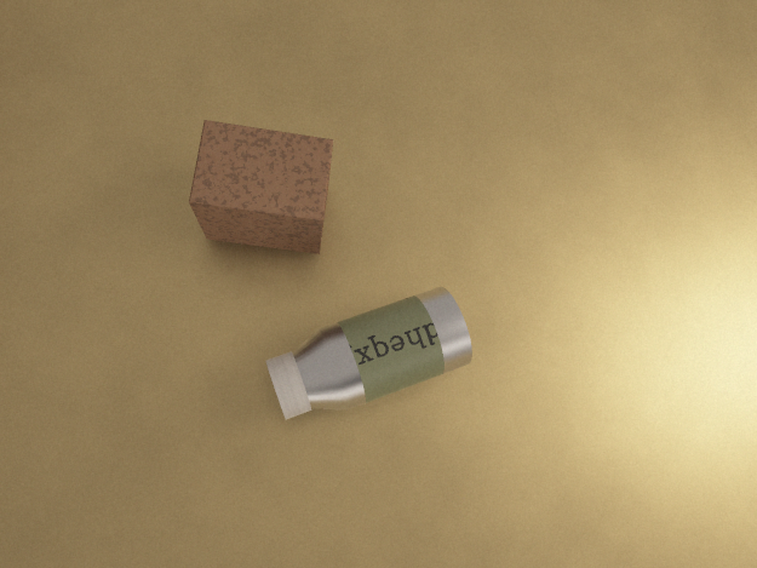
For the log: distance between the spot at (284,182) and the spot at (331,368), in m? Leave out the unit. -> 0.09
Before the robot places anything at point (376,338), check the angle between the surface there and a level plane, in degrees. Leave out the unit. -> 14
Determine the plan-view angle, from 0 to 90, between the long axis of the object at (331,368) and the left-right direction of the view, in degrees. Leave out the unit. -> 21
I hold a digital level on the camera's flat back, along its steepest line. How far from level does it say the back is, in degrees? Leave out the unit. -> 16
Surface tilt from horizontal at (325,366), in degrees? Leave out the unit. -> 24
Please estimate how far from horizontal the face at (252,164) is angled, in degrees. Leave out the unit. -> 0
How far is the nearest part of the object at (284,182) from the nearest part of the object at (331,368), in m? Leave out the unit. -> 0.04
